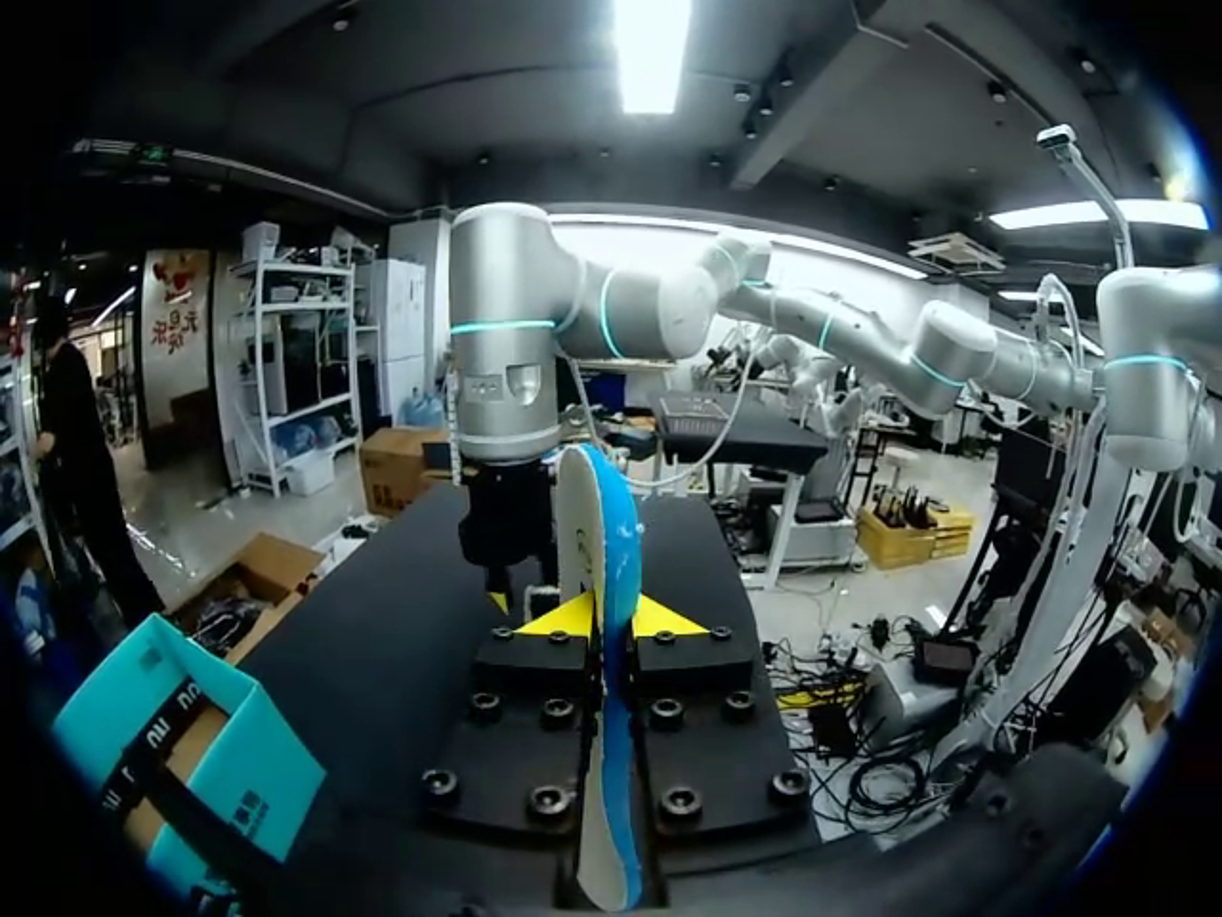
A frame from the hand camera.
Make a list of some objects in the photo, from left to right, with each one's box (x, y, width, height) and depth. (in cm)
- white plastic bin: [286, 453, 48, 44]; 239.6 cm
- white refrigerator: [357, 260, 71, 164]; 360.2 cm
- brown cardboard box: [359, 428, 90, 90]; 177.7 cm
- yellow crate: [857, 508, 79, 61]; 185.1 cm
- yellow crate: [930, 508, 46, 27]; 191.0 cm

